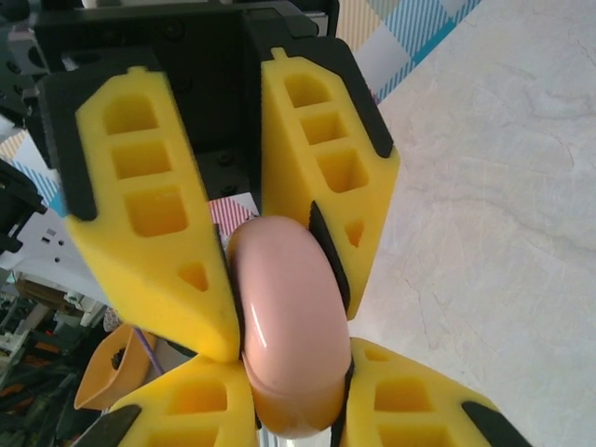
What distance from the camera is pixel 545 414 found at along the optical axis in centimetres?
25.4

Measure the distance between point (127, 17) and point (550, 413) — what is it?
330 mm

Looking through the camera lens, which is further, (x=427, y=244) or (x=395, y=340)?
(x=427, y=244)

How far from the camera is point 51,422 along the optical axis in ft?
9.935

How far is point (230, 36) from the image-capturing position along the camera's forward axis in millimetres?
106

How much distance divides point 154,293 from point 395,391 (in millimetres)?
49

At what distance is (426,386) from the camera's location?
0.216 ft

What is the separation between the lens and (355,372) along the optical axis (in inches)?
2.84

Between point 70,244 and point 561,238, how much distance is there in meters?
0.498

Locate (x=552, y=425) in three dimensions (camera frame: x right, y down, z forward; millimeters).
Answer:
(178, 137, 249)

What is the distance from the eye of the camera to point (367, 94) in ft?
0.306

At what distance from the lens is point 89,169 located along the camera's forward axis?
0.071m

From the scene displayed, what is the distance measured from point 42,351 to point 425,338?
394.7 centimetres

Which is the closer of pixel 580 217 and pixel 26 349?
pixel 580 217

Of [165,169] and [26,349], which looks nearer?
[165,169]

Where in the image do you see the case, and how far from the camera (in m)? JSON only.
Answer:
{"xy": [289, 317], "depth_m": 0.064}

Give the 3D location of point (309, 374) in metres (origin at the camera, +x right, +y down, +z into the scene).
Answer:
(0.003, 0.026, 0.063)

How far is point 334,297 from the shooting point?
6.8cm
